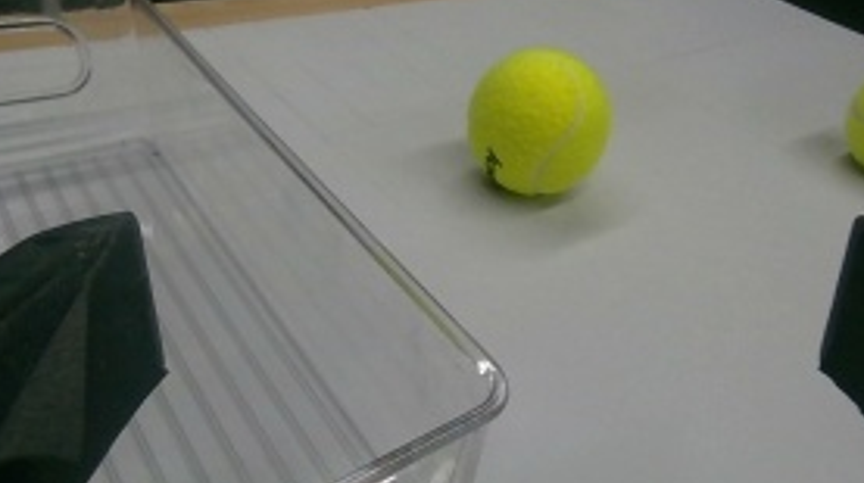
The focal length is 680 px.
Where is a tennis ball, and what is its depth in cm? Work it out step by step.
Position in the image: (541, 110)
Endpoints: (539, 48), (539, 194)
Size in pixels = 194 − 48 = 146 px
True size ≈ 6.4 cm
Depth = focal length × true size / size in pixels = 680 × 6.4 / 146 = 29.8 cm
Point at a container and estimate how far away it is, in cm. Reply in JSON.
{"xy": [35, 113], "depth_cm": 28.6}
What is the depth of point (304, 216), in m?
0.195
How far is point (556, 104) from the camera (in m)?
0.289
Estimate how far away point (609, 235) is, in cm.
31.5
